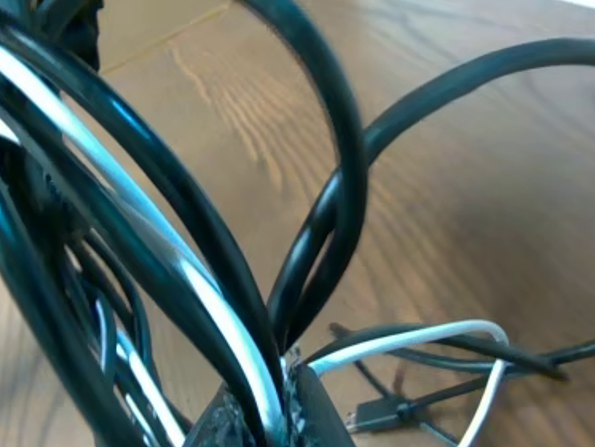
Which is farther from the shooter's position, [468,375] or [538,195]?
[538,195]

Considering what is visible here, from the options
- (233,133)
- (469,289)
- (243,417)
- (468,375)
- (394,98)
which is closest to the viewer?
(243,417)

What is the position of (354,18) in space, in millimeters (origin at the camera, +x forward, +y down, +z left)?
(662, -258, -71)

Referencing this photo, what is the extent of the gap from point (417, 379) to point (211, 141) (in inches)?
14.02

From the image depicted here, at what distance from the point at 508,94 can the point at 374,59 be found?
16.5 centimetres

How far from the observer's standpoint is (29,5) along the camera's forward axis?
0.115m

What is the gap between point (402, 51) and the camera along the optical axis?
1.850 feet

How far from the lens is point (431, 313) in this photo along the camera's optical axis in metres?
0.324

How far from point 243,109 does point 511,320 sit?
383 mm

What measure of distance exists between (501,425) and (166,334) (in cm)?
23.0

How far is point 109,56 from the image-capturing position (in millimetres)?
816

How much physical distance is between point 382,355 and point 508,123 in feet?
0.748

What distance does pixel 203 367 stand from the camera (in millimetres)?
347

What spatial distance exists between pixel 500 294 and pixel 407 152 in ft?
0.533

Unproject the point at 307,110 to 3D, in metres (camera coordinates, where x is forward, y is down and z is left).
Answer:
(0.541, -0.116, -0.009)

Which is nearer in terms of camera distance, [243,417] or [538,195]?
[243,417]

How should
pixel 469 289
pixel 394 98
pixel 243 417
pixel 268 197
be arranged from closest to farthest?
pixel 243 417 → pixel 469 289 → pixel 268 197 → pixel 394 98

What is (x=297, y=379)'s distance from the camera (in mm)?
89

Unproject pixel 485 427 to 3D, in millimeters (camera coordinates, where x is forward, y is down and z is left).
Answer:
(267, 103, -95)

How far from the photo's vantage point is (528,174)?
0.381 meters

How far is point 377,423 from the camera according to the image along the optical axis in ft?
0.921

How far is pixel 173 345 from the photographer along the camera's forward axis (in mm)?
369
